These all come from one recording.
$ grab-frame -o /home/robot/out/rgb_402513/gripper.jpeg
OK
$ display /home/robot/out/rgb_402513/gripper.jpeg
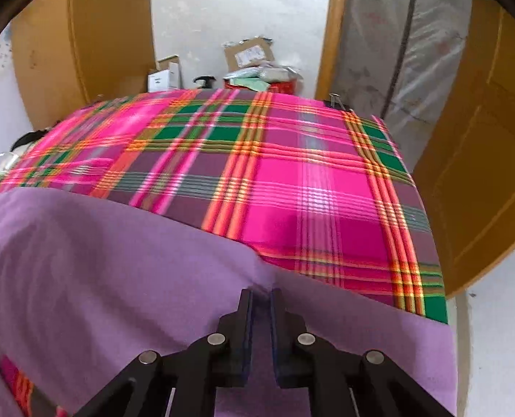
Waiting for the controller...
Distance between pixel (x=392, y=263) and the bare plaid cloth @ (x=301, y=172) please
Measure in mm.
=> 118 millimeters
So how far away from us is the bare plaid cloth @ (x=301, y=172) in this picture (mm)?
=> 210 millimeters
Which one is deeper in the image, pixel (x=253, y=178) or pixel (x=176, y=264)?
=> Pixel (x=253, y=178)
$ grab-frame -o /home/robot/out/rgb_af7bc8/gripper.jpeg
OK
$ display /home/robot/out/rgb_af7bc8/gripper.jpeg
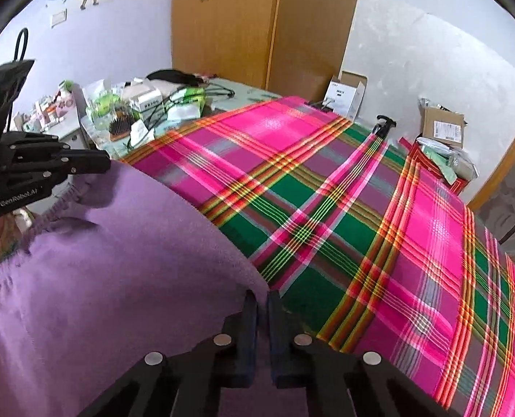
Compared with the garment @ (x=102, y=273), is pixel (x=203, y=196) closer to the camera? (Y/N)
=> N
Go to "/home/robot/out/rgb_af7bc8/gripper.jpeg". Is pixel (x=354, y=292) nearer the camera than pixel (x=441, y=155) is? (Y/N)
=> Y
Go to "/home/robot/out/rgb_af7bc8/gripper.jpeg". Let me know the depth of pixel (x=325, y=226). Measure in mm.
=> 195 millimeters
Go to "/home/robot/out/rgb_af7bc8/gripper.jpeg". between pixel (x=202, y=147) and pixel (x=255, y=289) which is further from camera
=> Pixel (x=202, y=147)
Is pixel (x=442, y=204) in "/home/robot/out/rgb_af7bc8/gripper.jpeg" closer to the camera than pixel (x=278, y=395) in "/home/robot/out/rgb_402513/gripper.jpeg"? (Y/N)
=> N
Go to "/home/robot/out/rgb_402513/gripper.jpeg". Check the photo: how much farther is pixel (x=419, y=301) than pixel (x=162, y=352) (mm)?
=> 24 millimeters
